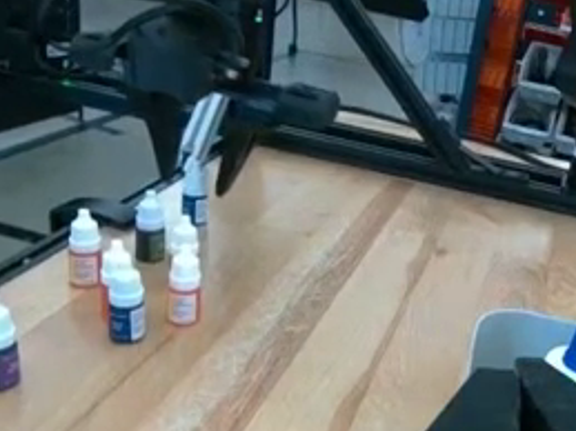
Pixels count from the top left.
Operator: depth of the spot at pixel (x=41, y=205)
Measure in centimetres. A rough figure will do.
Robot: 254 cm
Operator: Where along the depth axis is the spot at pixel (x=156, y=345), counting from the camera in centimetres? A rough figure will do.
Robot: 43 cm
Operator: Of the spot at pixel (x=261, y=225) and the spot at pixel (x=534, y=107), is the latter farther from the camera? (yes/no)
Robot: yes
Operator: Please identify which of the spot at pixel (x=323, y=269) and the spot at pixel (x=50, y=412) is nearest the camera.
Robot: the spot at pixel (x=50, y=412)
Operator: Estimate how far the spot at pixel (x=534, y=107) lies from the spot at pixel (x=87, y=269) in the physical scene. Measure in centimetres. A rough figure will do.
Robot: 202 cm
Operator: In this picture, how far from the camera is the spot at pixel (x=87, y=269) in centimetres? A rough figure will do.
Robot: 48 cm
